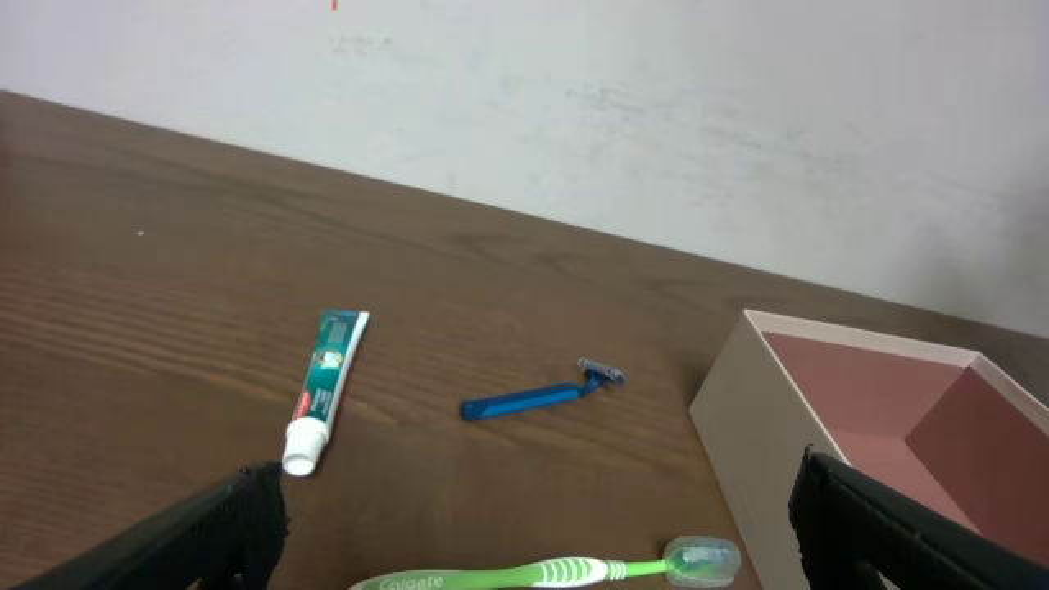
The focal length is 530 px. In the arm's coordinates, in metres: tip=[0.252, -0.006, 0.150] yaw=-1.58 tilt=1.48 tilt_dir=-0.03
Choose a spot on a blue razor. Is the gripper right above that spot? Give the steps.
Blue razor: at (536, 399)
Where the gripper would land: below the image
Gap right in the image ≈ 0.048 m
Gap up in the image ≈ 0.199 m
Image right, in the arm's axes = (cos(yaw), sin(yaw)) = (cos(-1.58), sin(-1.58)) = (-0.009, -1.000)
Image up, in the arm's axes = (-sin(yaw), cos(yaw)) = (1.000, -0.009)
Move = gap right × image right + gap up × image up = 0.048 × (-0.009, -1.000) + 0.199 × (1.000, -0.009) = (0.199, -0.050) m
Goal = tip + move = (0.252, -0.006) + (0.199, -0.050) = (0.451, -0.056) m
Length of the move = √(0.199² + (-0.050)²) = 0.205 m
Lined up (within 0.02 m)? 0.205 ≥ 0.02, so no
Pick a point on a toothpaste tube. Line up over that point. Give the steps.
Toothpaste tube: at (307, 435)
Where the gripper would land: below the image
Gap right in the image ≈ -0.075 m
Gap up in the image ≈ 0.127 m
Image right, in the arm's axes = (cos(yaw), sin(yaw)) = (cos(-1.58), sin(-1.58)) = (-0.009, -1.000)
Image up, in the arm's axes = (-sin(yaw), cos(yaw)) = (1.000, -0.009)
Move = gap right × image right + gap up × image up = -0.075 × (-0.009, -1.000) + 0.127 × (1.000, -0.009) = (0.128, 0.074) m
Goal = tip + move = (0.252, -0.006) + (0.128, 0.074) = (0.380, 0.068) m
Length of the move = √(0.128² + 0.074²) = 0.148 m
Lined up to begin with (within 0.02 m)? 0.148 ≥ 0.02, so no
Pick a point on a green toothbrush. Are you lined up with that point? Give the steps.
Green toothbrush: at (697, 564)
Where the gripper would land: below the image
Gap right in the image ≈ 0.129 m
Gap up in the image ≈ 0.093 m
Image right, in the arm's axes = (cos(yaw), sin(yaw)) = (cos(-1.58), sin(-1.58)) = (-0.009, -1.000)
Image up, in the arm's axes = (-sin(yaw), cos(yaw)) = (1.000, -0.009)
Move = gap right × image right + gap up × image up = 0.129 × (-0.009, -1.000) + 0.093 × (1.000, -0.009) = (0.092, -0.130) m
Goal = tip + move = (0.252, -0.006) + (0.092, -0.130) = (0.344, -0.136) m
Length of the move = √(0.092² + (-0.130)²) = 0.159 m
Lined up (within 0.02 m)? 0.159 ≥ 0.02, so no
